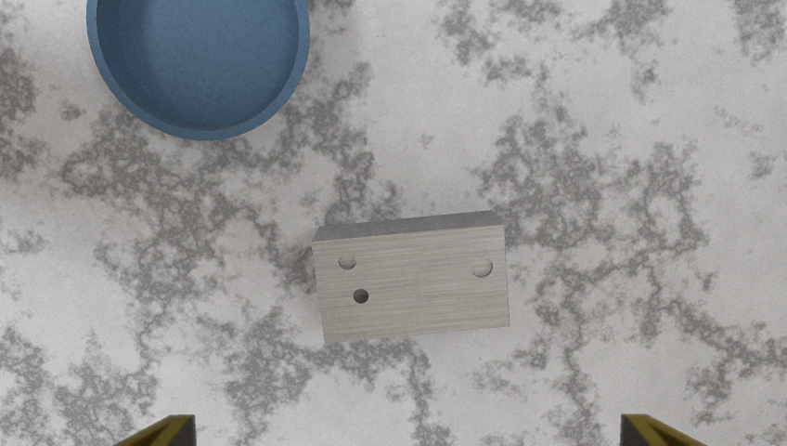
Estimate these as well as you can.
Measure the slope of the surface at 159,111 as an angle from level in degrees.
approx. 81°

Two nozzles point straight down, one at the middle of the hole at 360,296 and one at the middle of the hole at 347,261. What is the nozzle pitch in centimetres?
approx. 2.0cm

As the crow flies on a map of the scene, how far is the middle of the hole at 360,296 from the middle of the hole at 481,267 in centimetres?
approx. 6.4cm

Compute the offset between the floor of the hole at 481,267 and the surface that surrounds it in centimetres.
approx. 0.3cm

